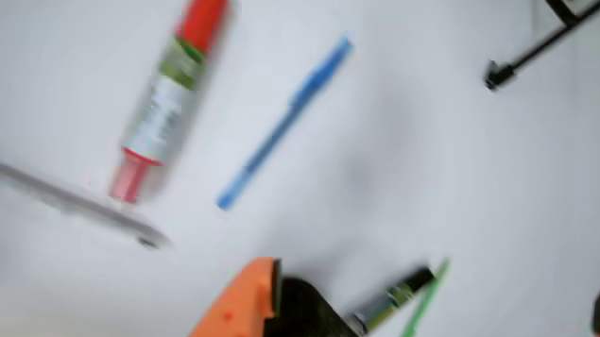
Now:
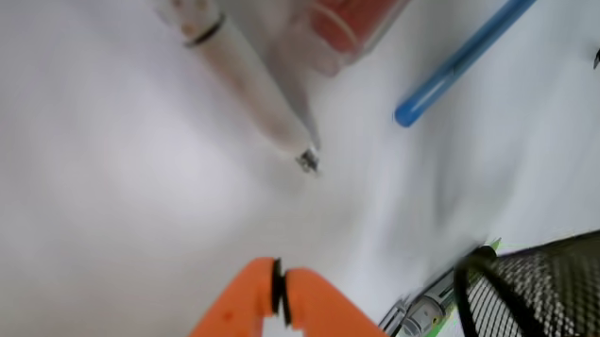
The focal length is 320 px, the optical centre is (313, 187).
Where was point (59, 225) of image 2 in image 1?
[38, 282]
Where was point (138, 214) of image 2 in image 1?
[69, 275]
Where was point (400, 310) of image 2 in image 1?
hidden
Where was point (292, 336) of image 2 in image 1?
out of view
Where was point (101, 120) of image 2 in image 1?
[43, 244]
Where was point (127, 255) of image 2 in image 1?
[69, 292]
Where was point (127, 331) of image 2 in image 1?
[80, 326]
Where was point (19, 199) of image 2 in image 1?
[22, 275]
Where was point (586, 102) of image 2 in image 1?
[510, 115]
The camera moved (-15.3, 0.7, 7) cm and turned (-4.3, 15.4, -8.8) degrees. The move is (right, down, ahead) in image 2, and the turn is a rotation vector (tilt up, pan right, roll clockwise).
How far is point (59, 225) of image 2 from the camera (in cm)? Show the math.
Match in image 1: (38, 282)
Lens distortion: small
Without the rotation = (38, 282) rotated by (4.3, -15.4, 8.8) degrees = (-170, 220)
Disparity in x = -170 - 59 = -229 px
Pixels from centre = -170 - 313 = -483 px
Depth = (focal length * move right - pixels from centre * move ahead) / disparity = (320 * (-15.3) - (-483) * 7) / (-229) = (-4896 - (-3381)) / (-229) = -1515 / (-229) = 6.6 cm
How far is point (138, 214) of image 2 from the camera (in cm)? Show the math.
Match in image 1: (69, 275)
Lens distortion: small
Without the rotation = (69, 275) rotated by (4.3, -15.4, 8.8) degrees = (-115, 216)
Disparity in x = -115 - 138 = -253 px
Pixels from centre = -115 - 313 = -428 px
Depth = (focal length * move right - pixels from centre * move ahead) / disparity = (320 * (-15.3) - (-428) * 7) / (-253) = (-4896 - (-2996)) / (-253) = -1900 / (-253) = 7.5 cm
